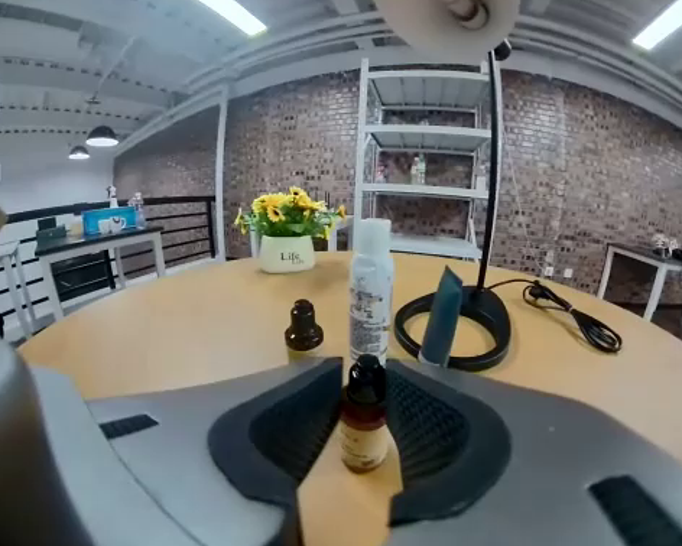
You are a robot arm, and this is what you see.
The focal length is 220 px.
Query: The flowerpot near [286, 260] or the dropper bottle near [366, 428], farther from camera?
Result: The flowerpot
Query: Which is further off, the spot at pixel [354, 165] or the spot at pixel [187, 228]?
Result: The spot at pixel [187, 228]
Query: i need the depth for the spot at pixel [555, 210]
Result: 150.7 cm
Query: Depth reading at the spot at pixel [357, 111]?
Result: 196.1 cm
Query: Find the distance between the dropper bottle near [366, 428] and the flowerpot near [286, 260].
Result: 40.1 cm
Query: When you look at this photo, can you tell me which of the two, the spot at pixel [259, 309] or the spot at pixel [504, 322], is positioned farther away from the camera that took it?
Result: The spot at pixel [259, 309]
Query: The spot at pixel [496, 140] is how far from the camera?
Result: 24.0 cm
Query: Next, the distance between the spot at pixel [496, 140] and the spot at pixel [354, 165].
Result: 213.9 cm
